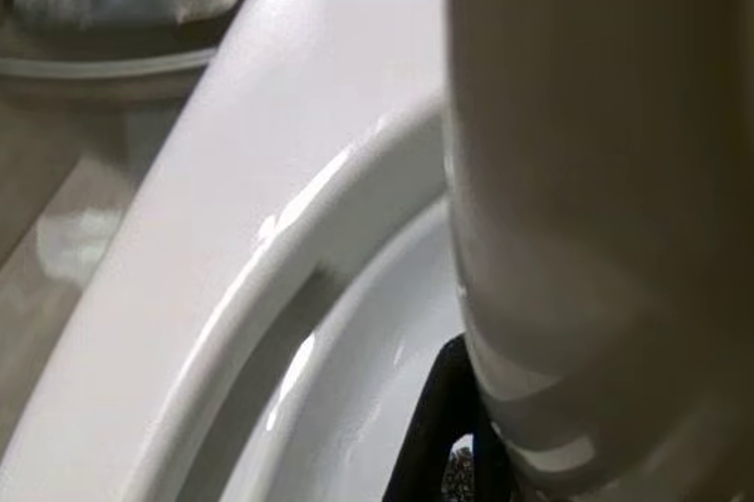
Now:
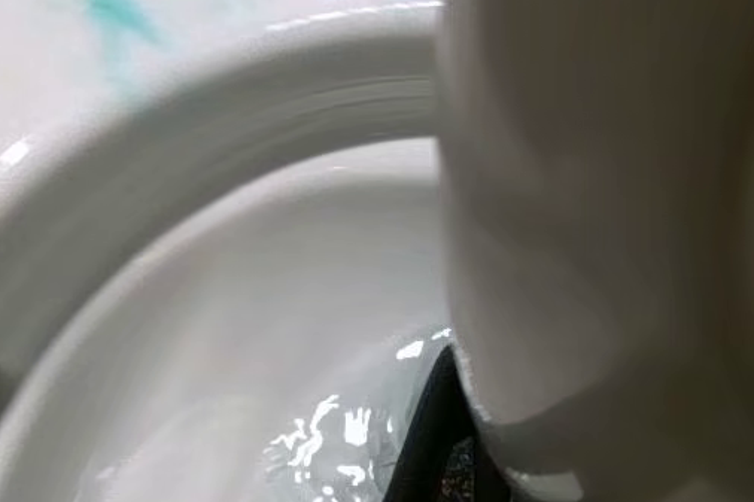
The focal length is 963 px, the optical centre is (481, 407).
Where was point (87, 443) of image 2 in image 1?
[376, 350]
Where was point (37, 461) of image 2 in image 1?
[339, 359]
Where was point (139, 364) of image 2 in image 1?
[430, 288]
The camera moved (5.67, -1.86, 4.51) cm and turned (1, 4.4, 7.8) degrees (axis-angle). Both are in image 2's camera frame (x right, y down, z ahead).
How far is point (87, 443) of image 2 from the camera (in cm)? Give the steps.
Match in image 1: (376, 350)
Lens distortion: small
Without the rotation = (376, 350) rotated by (-1, -4.4, -7.8) degrees = (295, 386)
Parallax in x = 295 - 87 = 208 px
Pixels from centre = 295 - 481 = -186 px
Depth = (focal length × move right - pixels from centre × move ahead) / parallax = (963 × 5.67 - (-186) × 4.51) / 208 = (5460.21 - (-838.86)) / 208 = 6299.07 / 208 = 30.3 cm
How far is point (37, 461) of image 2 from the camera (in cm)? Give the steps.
Match in image 1: (339, 359)
Lens distortion: small
Without the rotation = (339, 359) rotated by (-1, -4.4, -7.8) degrees = (259, 400)
Parallax in x = 259 - 37 = 222 px
Pixels from centre = 259 - 481 = -222 px
Depth = (focal length × move right - pixels from centre × move ahead) / parallax = (963 × 5.67 - (-222) × 4.51) / 222 = (5460.21 - (-1001.22)) / 222 = 6461.43 / 222 = 29.1 cm
